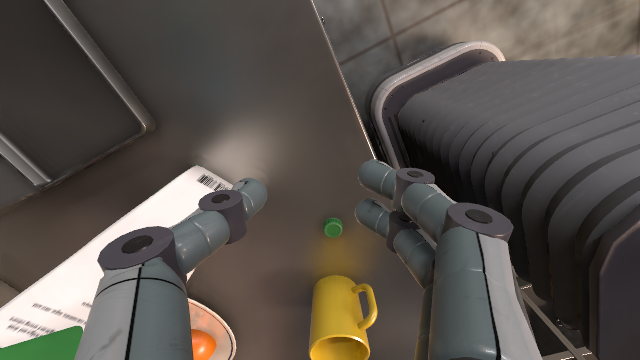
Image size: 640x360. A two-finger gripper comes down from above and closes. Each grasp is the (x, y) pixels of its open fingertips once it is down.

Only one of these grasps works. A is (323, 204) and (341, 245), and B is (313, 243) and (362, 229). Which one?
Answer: A

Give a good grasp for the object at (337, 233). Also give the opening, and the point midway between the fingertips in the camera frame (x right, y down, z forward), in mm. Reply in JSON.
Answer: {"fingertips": [[315, 227], [351, 224]], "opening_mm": 49, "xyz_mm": [19, 63, 323]}

